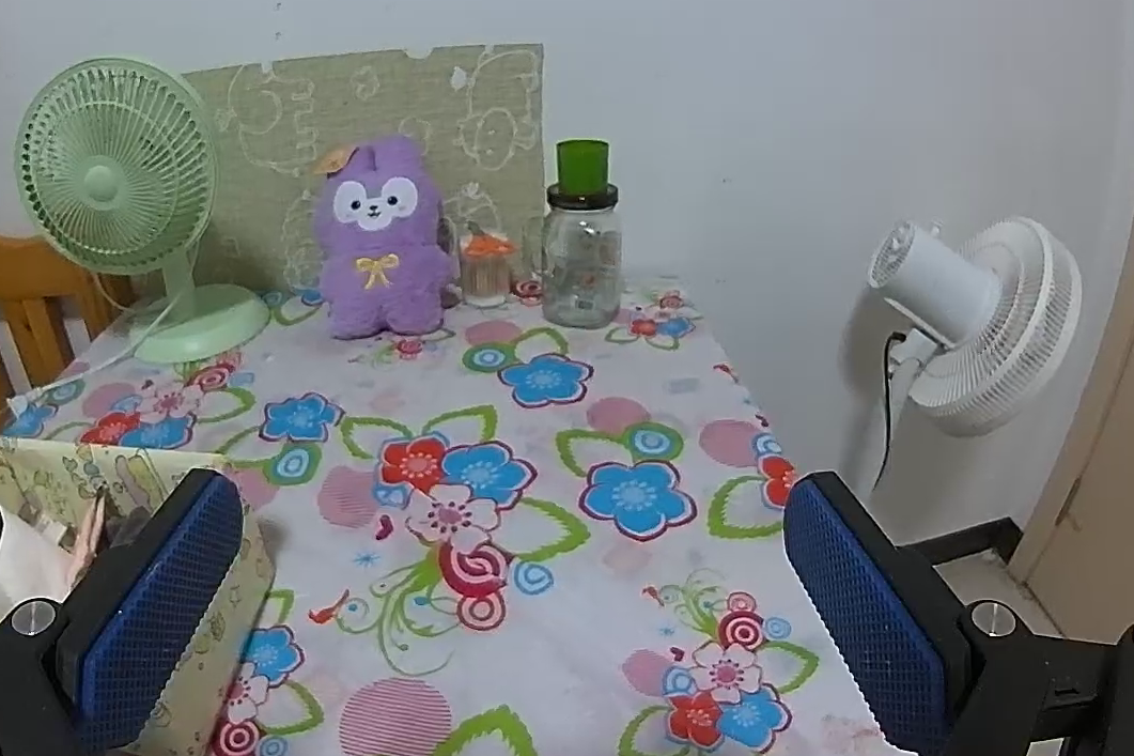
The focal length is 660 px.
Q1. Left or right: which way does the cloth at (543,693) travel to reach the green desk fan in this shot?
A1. left

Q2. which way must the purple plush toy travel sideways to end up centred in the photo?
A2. right

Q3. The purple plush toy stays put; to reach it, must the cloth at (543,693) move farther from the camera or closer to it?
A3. farther

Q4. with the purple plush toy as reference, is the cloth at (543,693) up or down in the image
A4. down

